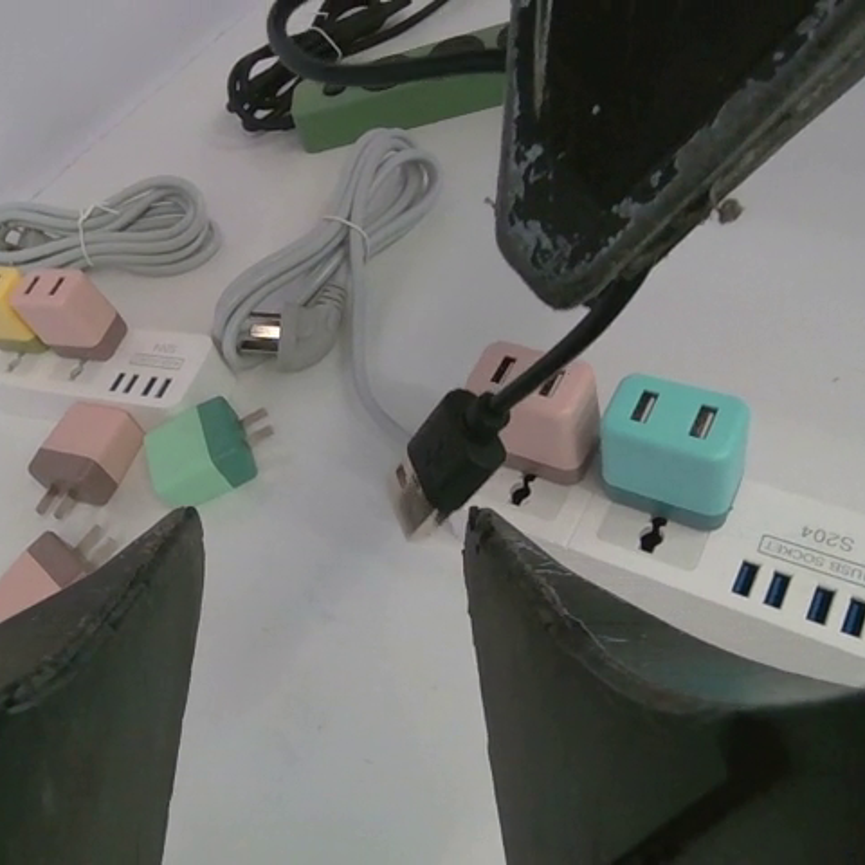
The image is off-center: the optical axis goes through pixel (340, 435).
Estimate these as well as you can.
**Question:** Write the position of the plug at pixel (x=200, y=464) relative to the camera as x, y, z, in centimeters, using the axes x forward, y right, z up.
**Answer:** 35.8, -6.5, -1.3

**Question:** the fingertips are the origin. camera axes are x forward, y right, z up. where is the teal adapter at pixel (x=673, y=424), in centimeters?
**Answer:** 8.9, 10.4, 2.1

